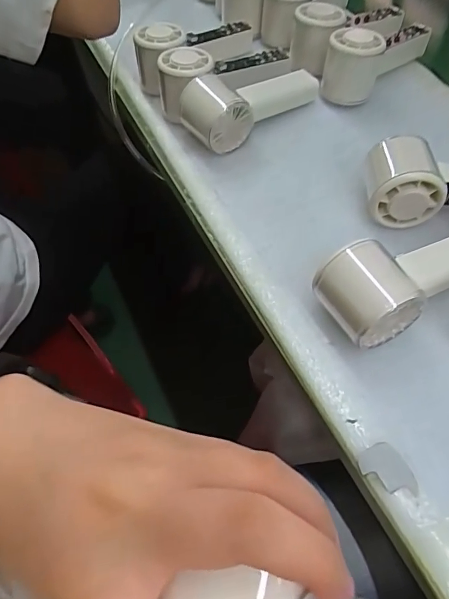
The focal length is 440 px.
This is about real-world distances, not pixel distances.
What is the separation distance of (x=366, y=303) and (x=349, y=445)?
92 mm

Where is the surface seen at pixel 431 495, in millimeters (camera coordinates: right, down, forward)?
(122, 116, 260)

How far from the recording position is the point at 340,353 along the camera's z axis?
316mm

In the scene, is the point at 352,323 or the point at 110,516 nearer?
the point at 110,516

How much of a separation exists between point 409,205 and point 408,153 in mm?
50

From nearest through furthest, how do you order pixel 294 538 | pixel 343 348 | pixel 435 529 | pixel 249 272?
1. pixel 294 538
2. pixel 435 529
3. pixel 343 348
4. pixel 249 272

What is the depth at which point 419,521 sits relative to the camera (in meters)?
0.254

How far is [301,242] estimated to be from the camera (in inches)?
15.12

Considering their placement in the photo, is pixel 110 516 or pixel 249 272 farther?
pixel 249 272

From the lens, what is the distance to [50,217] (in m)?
1.160

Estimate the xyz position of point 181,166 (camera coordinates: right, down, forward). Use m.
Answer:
(-0.044, -0.136, 0.450)

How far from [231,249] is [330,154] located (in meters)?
0.159

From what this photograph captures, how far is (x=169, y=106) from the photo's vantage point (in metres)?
0.464

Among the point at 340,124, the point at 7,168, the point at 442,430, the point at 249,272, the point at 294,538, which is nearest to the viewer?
the point at 294,538

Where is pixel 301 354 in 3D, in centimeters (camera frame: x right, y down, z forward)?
(5.6, 4.0, 32.2)

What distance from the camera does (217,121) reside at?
41.3 centimetres

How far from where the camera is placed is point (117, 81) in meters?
0.546

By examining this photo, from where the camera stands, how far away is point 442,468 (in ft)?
0.876

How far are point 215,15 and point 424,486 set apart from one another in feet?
2.170

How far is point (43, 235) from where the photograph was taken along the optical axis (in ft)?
3.925

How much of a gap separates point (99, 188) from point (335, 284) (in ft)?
3.028

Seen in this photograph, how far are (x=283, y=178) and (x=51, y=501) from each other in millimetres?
367

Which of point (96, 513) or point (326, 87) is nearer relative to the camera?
point (96, 513)
